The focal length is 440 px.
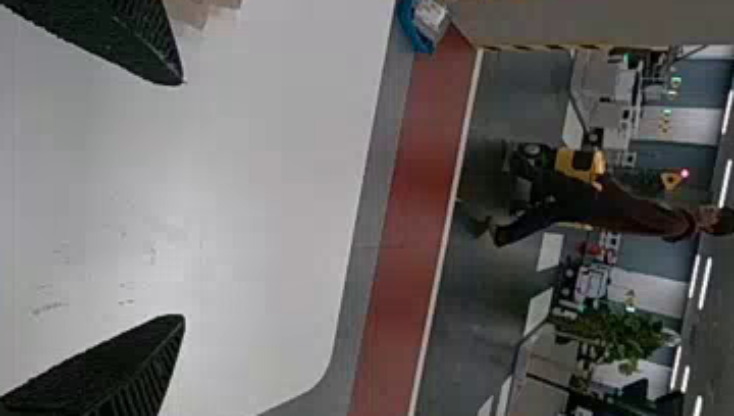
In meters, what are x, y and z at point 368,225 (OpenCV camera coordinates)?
(0.004, 0.082, 2.122)

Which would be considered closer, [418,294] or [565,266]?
[418,294]

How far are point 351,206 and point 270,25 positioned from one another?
221 millimetres

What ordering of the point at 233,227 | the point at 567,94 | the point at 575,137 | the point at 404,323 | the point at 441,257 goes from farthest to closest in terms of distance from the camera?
the point at 575,137 > the point at 567,94 > the point at 441,257 > the point at 404,323 > the point at 233,227

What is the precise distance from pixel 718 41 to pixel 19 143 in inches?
110.60

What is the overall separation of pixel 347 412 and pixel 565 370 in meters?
8.015

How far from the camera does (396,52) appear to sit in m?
2.065

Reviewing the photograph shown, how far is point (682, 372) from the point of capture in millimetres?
10240

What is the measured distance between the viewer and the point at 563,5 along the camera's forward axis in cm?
206.1

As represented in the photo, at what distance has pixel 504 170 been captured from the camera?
3958 mm

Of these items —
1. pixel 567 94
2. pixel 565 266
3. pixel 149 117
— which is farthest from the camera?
pixel 565 266

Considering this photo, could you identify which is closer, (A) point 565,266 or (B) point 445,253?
(B) point 445,253

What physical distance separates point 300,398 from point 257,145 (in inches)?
70.13

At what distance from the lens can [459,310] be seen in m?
3.494

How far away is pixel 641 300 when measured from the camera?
1223.3cm

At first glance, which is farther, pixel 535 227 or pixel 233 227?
pixel 535 227

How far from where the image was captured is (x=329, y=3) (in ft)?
1.366

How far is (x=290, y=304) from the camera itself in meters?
0.452

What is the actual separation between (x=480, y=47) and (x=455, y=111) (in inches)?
18.35

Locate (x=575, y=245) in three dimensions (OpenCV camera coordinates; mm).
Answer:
(4060, 730, 8649)

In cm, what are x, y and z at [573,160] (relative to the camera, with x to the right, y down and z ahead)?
(188.4, -43.8, 403.6)

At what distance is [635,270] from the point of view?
1234.0 cm

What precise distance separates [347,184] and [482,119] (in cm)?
292.5
